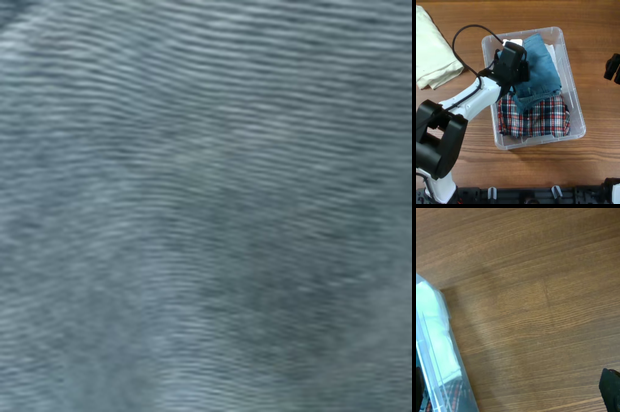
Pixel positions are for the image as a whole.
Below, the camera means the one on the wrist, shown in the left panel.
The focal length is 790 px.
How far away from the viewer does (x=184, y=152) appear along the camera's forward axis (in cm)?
10.7

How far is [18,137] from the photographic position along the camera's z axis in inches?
4.11

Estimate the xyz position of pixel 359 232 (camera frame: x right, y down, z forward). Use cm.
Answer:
(2.1, 0.4, 10.8)

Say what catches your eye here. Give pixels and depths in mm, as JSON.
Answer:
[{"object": "denim", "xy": [322, 105], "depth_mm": 105}]

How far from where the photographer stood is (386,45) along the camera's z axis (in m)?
0.104

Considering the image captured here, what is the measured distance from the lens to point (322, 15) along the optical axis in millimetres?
103

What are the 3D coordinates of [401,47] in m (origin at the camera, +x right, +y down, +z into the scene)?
(0.026, -0.021, 0.104)

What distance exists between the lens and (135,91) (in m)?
0.105

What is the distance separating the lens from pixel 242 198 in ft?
0.353

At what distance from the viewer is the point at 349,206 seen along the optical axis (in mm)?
107

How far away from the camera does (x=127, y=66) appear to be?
0.104 m
